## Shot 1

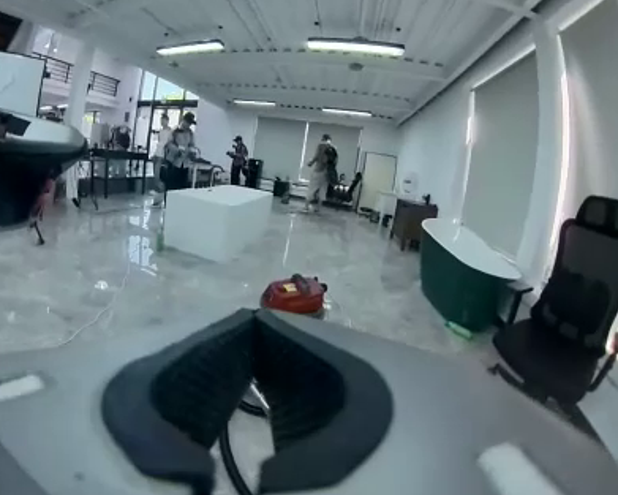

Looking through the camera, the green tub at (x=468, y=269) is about 1.63 m away.
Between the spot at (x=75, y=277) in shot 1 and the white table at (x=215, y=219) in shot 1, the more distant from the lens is the white table at (x=215, y=219) in shot 1.
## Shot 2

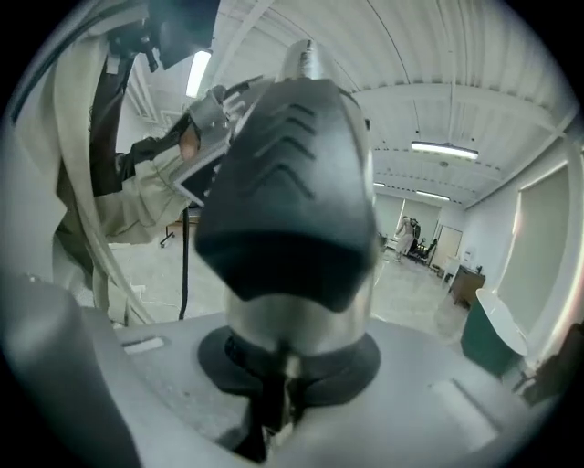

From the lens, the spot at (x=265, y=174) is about 0.10 m away.
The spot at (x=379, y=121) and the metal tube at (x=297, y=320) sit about 2.96 m from each other.
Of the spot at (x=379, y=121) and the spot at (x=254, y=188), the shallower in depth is the spot at (x=254, y=188).
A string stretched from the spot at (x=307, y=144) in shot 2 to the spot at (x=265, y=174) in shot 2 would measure 0.04 m.
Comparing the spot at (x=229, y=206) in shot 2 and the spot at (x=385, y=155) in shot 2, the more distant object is the spot at (x=385, y=155) in shot 2.
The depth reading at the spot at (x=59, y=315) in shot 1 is 0.84 m.
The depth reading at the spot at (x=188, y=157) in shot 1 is 2.85 m.
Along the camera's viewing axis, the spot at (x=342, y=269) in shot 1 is 2.46 m out.
